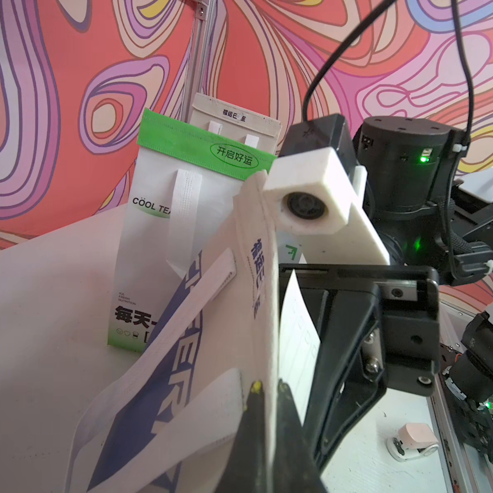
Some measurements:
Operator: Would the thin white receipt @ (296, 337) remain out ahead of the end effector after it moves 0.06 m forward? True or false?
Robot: false
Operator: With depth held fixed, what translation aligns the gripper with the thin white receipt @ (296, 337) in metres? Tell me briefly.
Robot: Just 0.013 m to the right and 0.001 m up.
